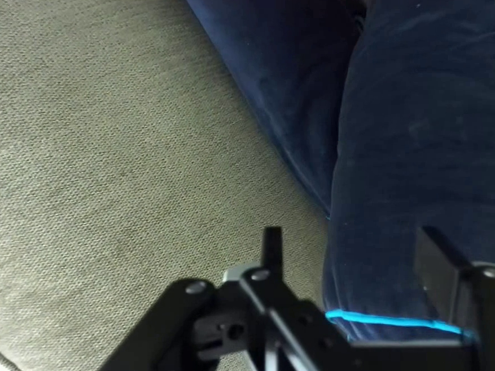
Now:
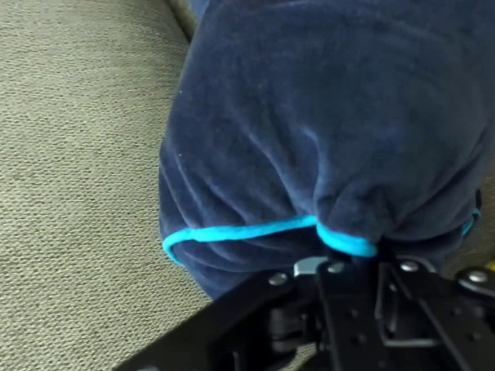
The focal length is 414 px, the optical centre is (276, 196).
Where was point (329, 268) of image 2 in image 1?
on the gripper
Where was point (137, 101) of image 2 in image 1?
[185, 98]
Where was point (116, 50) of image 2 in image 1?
[162, 56]
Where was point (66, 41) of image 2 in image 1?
[128, 59]
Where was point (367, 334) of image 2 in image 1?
on the gripper
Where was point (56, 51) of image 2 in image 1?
[123, 69]
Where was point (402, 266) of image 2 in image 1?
on the gripper
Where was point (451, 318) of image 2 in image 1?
on the gripper
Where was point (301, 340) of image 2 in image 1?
on the gripper
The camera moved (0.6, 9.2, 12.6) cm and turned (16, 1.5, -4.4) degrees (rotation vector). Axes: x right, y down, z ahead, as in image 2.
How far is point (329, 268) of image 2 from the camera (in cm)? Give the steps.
Match in image 1: it moves with the camera, so can't triangulate
Estimated depth: about 12.9 cm
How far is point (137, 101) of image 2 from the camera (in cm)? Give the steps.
Match in image 1: (185, 98)
Lens distortion: small
Without the rotation = (185, 98) rotated by (-16, -1.5, 4.4) degrees = (179, 208)
Disparity in y = 208 - 101 = 107 px
Pixels from centre = 208 - 196 = 12 px
Depth = (focal length * move down - pixels from centre * move ahead) / disparity = (414 * 9.2 - 12 * 12.6) / 107 = (3808.8 - 151.2) / 107 = 3657.6 / 107 = 34.2 cm
